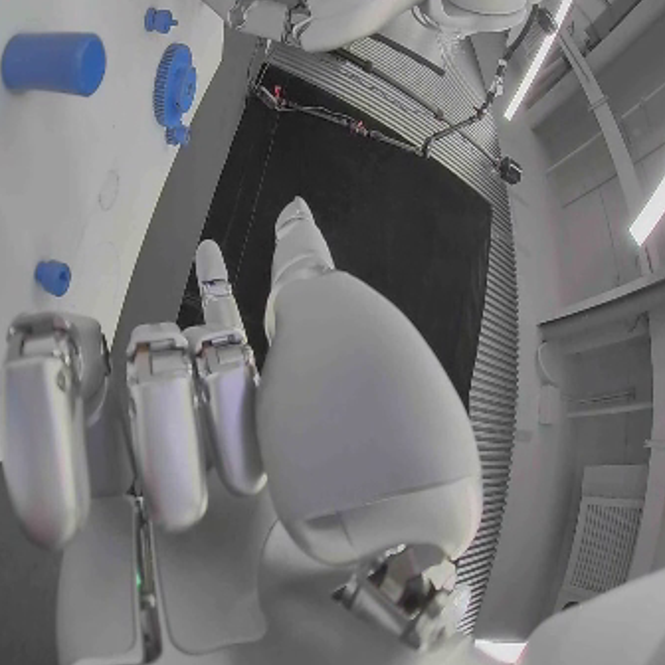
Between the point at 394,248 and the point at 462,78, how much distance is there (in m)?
1.992

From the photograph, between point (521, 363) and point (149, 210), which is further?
point (521, 363)

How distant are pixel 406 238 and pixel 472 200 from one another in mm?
517

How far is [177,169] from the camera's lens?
0.825ft

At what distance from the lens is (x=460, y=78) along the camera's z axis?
1853 millimetres

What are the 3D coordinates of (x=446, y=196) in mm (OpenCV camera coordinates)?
(573, -512, 1190)

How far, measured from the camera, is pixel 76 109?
70 mm

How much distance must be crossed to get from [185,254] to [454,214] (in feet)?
4.058

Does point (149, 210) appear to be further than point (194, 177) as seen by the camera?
No

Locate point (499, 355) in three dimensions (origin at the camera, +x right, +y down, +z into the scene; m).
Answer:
(1.030, 0.131, 1.497)

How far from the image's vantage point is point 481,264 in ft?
4.291

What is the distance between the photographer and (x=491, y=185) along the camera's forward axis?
158.2cm

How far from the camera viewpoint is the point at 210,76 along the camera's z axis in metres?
0.250

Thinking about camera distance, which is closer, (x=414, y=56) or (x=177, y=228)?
(x=177, y=228)

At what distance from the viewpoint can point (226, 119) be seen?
42.3cm

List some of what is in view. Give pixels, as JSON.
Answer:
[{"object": "cylinder", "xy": [56, 64]}]

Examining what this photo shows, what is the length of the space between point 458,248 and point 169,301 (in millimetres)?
1265

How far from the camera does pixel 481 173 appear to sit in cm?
154.2
